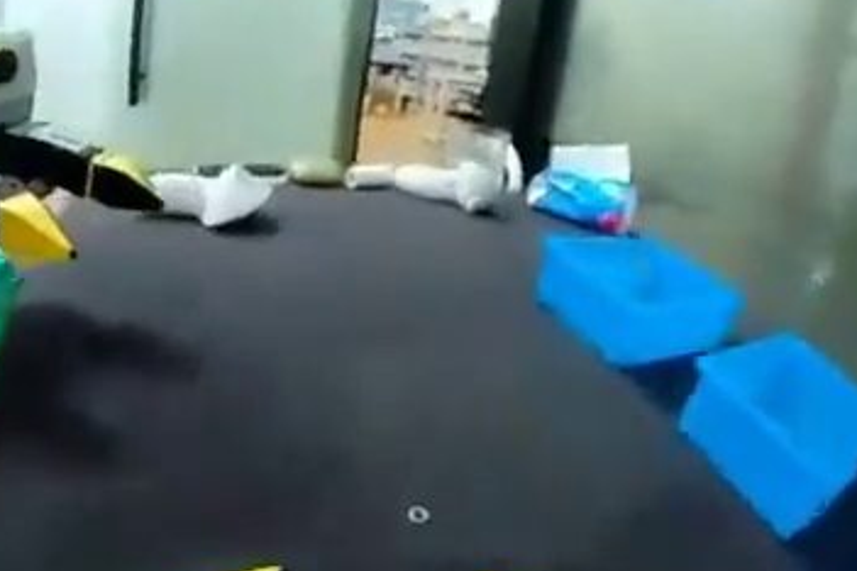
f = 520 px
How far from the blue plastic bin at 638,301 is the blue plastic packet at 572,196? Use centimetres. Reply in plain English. Best guess: 21.3 cm.
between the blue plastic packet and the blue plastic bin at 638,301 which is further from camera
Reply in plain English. I'd go with the blue plastic packet.
